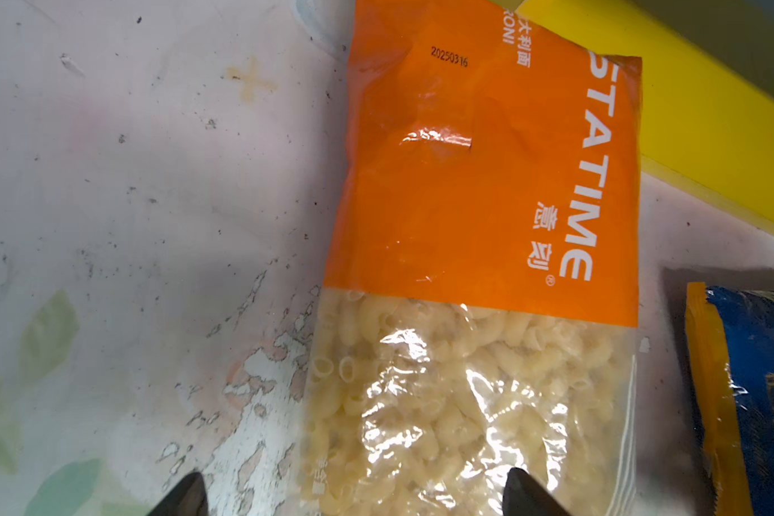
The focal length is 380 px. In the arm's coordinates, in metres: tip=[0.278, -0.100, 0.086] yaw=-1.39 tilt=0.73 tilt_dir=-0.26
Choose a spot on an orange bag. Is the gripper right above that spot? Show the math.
Orange bag: pixel (473, 345)
Spot straight below the gripper: (283, 424)
Gap right in the picture ≈ 0.064 m
Gap up in the picture ≈ 0.031 m
Picture right, in the arm's axes = (cos(yaw), sin(yaw)) = (cos(-1.39), sin(-1.39)) = (0.180, -0.984)
Picture up, in the arm's axes = (-sin(yaw), cos(yaw)) = (0.984, 0.180)
Move = gap right * picture right + gap up * picture up = 0.064 * (0.180, -0.984) + 0.031 * (0.984, 0.180) = (0.042, -0.057) m
Target = tip + move = (0.278, -0.100) + (0.042, -0.057) = (0.320, -0.157) m
Length of the move = sqrt(0.042^2 + (-0.057)^2) = 0.071 m
Lined up (within 0.02 m)? 0.071 >= 0.02, so no
